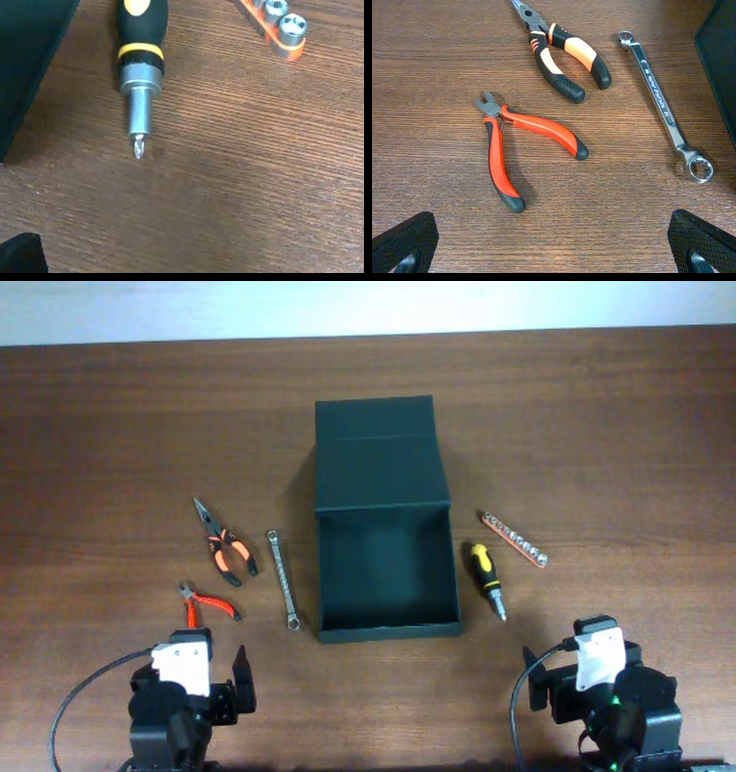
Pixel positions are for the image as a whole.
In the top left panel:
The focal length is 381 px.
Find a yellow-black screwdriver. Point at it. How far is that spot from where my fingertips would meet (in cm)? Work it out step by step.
Where the fingertips would meet: pixel (226, 255), depth ~ 9.5 cm
Yellow-black screwdriver: pixel (140, 35), depth ~ 20.1 cm
Forward = object depth - fingertip depth = 20.1 - 9.5 = 10.6 cm
Right of the fingertips ~ -4.5 cm
Down from the fingertips ~ -7.7 cm
Distance = sqrt(forward**2 + right**2 + down**2) = sqrt(10.6**2 + (-4.5)**2 + (-7.7)**2) = 13.9 cm
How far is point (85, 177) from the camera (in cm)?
19.2
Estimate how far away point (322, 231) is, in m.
0.183
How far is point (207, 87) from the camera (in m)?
0.219
